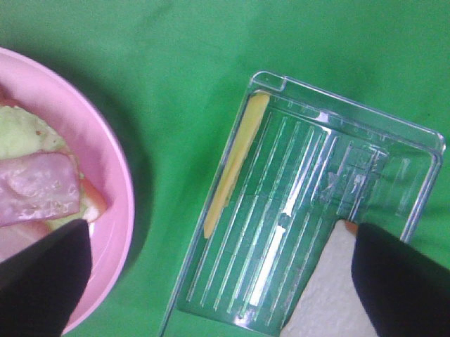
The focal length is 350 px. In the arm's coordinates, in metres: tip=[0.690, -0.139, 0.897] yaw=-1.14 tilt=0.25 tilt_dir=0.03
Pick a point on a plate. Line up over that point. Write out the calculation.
Plate: at (43, 91)
Spot straight below the gripper: (201, 172)
Gap right in the image ≈ -0.104 m
Gap up in the image ≈ 0.057 m
Image right, in the arm's axes = (cos(yaw), sin(yaw)) = (cos(-1.14), sin(-1.14)) = (0.418, -0.909)
Image up, in the arm's axes = (-sin(yaw), cos(yaw)) = (0.909, 0.418)
Move = gap right × image right + gap up × image up = -0.104 × (0.418, -0.909) + 0.057 × (0.909, 0.418) = (0.008, 0.118) m
New position = tip + move = (0.690, -0.139) + (0.008, 0.118) = (0.698, -0.021) m
Length of the move = √(0.008² + 0.118²) = 0.118 m
Lined up before the move (within 0.02 m)? 0.118 ≥ 0.02, so no
